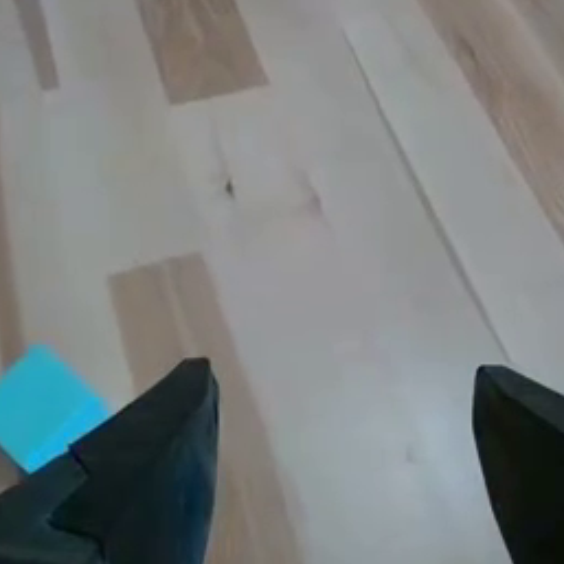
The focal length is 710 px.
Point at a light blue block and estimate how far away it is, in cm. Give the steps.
Location: (38, 409)
Endpoints: (0, 446), (75, 376)
Size in pixels = √((75 − 0)² + (446 − 376)²) = 103 px
Real size ≈ 3.0 cm
Depth = focal length × real size ÷ size in pixels = 710 × 3.0 ÷ 103 = 20.7 cm
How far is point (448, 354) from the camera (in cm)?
26.3
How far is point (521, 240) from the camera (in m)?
0.288
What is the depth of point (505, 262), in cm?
28.3
